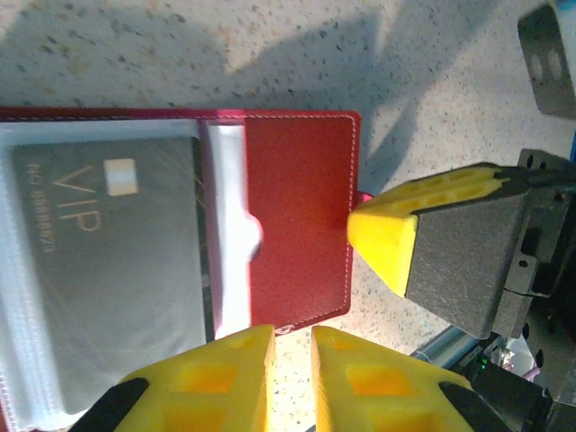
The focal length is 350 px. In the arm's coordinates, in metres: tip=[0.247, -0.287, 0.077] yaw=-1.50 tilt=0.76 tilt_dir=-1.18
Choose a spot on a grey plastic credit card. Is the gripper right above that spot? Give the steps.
Grey plastic credit card: at (109, 261)
Where the gripper would land: (198, 279)
Offset right in the image ~ -0.030 m
Offset up in the image ~ 0.014 m
Image right, in the arm's axes = (cos(yaw), sin(yaw)) = (cos(-1.50), sin(-1.50)) = (0.071, -0.997)
Image up, in the arm's axes = (-sin(yaw), cos(yaw)) = (0.997, 0.071)
Move = offset right * image right + offset up * image up = -0.030 * (0.071, -0.997) + 0.014 * (0.997, 0.071) = (0.012, 0.031) m
Goal = tip + move = (0.247, -0.287) + (0.012, 0.031) = (0.259, -0.256) m
Distance to move = sqrt(0.012**2 + 0.031**2) = 0.033 m
Lined up (within 0.02 m)? 0.033 >= 0.02, so no
